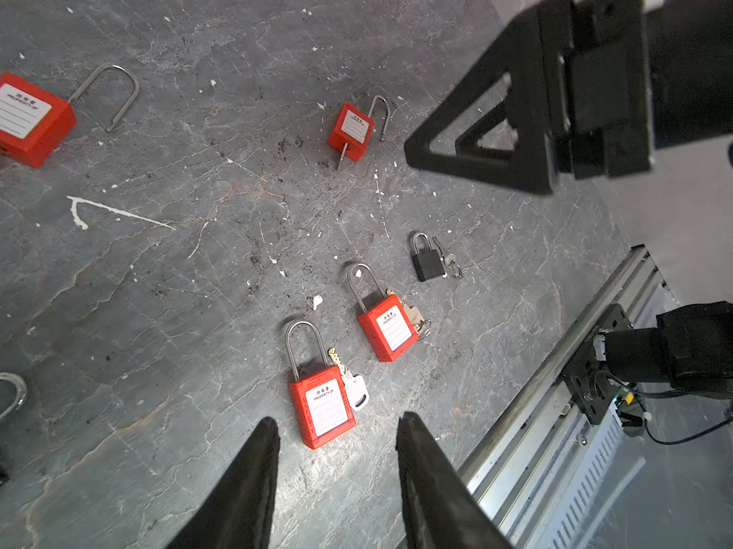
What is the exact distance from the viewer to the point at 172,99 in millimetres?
248

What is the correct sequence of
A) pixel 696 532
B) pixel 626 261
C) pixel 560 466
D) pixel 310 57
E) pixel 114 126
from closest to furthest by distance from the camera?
pixel 114 126 → pixel 310 57 → pixel 560 466 → pixel 696 532 → pixel 626 261

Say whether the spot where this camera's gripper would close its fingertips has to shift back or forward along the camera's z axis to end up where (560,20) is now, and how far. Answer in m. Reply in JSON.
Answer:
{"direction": "forward", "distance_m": 0.022}

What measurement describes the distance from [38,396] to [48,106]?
176 mm

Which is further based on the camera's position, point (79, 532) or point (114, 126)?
point (114, 126)

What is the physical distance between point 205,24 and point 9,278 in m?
0.267

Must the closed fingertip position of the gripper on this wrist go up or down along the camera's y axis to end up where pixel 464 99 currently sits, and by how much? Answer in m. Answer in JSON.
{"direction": "up", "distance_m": 0.127}

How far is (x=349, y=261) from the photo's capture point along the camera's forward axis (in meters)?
0.301

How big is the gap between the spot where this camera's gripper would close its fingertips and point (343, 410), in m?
0.155

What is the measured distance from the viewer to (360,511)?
0.250m

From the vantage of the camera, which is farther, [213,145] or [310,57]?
[310,57]

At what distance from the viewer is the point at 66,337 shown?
18.0cm

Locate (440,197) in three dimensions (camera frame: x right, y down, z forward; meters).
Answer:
(0.091, -0.091, 0.392)

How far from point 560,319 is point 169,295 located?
472mm

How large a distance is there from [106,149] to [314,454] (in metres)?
0.271

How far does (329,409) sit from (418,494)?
0.556ft

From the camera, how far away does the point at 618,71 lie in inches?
4.61

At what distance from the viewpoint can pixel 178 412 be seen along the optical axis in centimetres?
20.2

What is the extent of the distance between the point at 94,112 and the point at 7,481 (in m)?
0.232

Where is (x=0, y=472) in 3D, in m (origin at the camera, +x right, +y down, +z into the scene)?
(-0.196, 0.100, 0.153)

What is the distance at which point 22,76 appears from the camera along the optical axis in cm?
19.6

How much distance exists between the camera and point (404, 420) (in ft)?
0.306

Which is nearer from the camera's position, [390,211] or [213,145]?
[213,145]

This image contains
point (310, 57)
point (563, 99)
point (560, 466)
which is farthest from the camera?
point (560, 466)

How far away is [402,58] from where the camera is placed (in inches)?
16.79

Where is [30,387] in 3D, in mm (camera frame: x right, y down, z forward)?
(-198, 63, 167)

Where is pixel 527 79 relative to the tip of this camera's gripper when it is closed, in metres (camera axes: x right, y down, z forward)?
(0.074, -0.121, 0.033)
